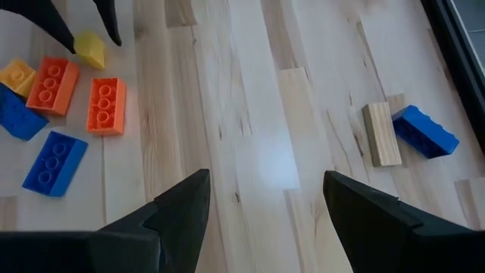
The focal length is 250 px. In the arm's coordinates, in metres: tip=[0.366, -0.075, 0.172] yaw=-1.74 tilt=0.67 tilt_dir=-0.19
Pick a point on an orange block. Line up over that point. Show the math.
Orange block: at (104, 124)
Where the gripper would land: (251, 202)
Error right in the picture: about -0.167 m
Error up in the picture: about 0.082 m
Picture right, in the arm's axes = (cos(yaw), sin(yaw)) = (cos(-1.74), sin(-1.74)) = (-0.168, -0.986)
Picture up, in the arm's axes = (-sin(yaw), cos(yaw)) = (0.986, -0.168)
Move = error right * picture right + error up * picture up = -0.167 * (-0.168, -0.986) + 0.082 * (0.986, -0.168) = (0.109, 0.151) m
New position = tip + move = (0.366, -0.075) + (0.109, 0.151) = (0.475, 0.076) m
Distance to move = sqrt(0.109^2 + 0.151^2) = 0.186 m
Lined up already (within 0.02 m)? 0.186 >= 0.02, so no
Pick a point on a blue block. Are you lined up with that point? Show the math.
Blue block: at (51, 174)
Where the gripper would land: (251, 202)
Error right in the picture: about -0.213 m
Error up in the picture: about 0.025 m
Picture right, in the arm's axes = (cos(yaw), sin(yaw)) = (cos(-1.74), sin(-1.74)) = (-0.168, -0.986)
Picture up, in the arm's axes = (-sin(yaw), cos(yaw)) = (0.986, -0.168)
Move = error right * picture right + error up * picture up = -0.213 * (-0.168, -0.986) + 0.025 * (0.986, -0.168) = (0.060, 0.206) m
New position = tip + move = (0.366, -0.075) + (0.060, 0.206) = (0.426, 0.131) m
Distance to move = sqrt(0.060^2 + 0.206^2) = 0.215 m
Lined up (within 0.02 m)? 0.215 >= 0.02, so no
